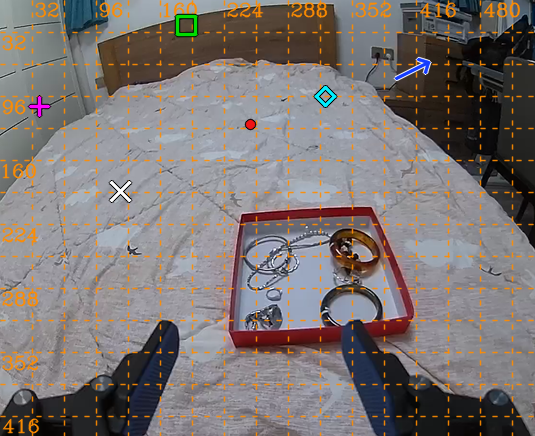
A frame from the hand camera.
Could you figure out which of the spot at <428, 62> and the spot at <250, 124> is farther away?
the spot at <428, 62>
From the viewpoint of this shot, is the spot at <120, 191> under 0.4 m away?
no
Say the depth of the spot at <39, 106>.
1.272 m
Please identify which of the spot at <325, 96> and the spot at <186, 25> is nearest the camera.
the spot at <325, 96>
